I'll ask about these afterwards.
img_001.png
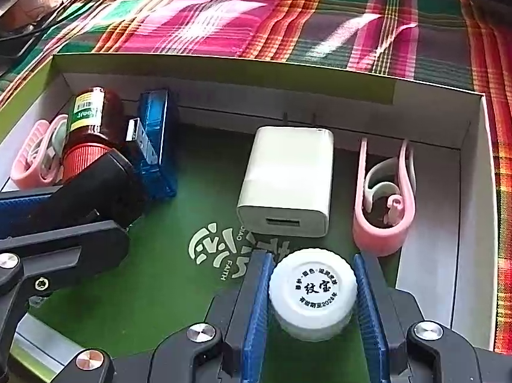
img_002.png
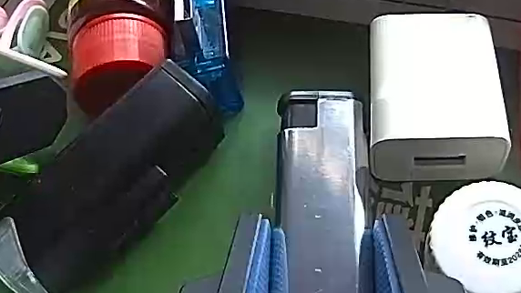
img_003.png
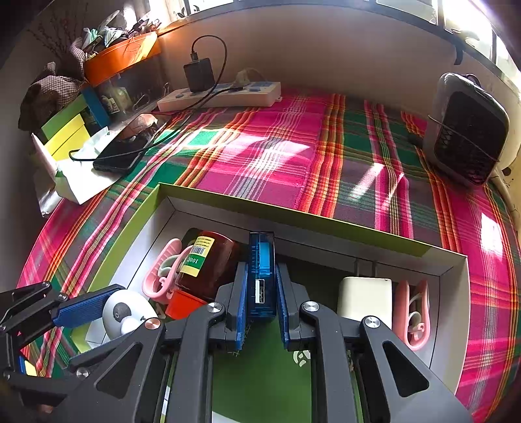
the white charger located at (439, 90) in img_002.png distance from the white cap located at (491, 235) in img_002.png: 3.7 centimetres
